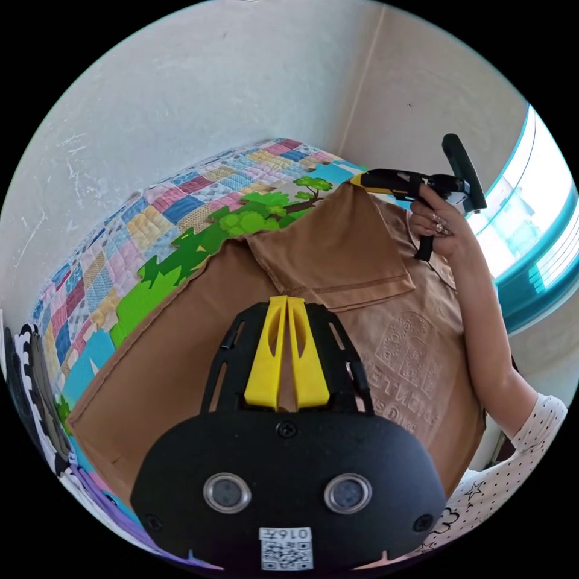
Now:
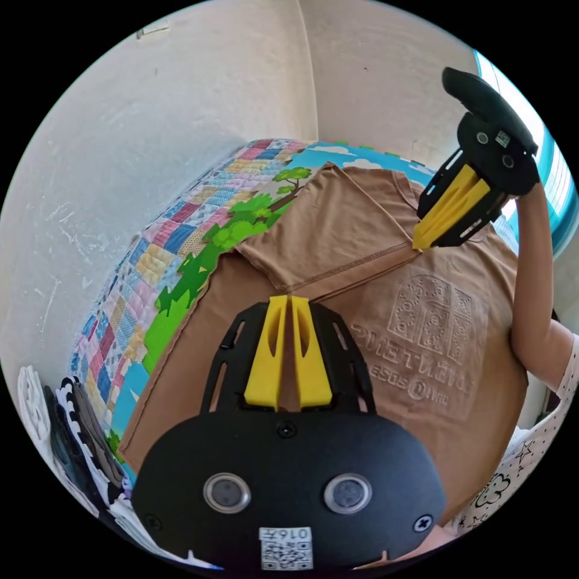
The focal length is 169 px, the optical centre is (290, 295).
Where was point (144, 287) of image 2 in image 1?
[130, 250]
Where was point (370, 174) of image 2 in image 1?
[386, 206]
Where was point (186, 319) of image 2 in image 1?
[171, 298]
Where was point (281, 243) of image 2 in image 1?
[291, 248]
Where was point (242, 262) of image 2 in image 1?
[248, 254]
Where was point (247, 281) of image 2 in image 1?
[248, 275]
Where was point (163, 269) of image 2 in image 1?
[157, 237]
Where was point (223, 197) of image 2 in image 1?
[239, 182]
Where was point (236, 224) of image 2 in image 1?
[247, 213]
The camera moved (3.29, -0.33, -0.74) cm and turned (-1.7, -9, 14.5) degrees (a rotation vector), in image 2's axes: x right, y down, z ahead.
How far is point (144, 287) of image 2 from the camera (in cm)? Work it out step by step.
In image 1: (130, 250)
Lens distortion: too large to triangulate
Depth ≈ 27.7 cm
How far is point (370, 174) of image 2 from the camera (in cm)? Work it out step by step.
In image 1: (386, 206)
Lens distortion: too large to triangulate
Depth ≈ 28.3 cm
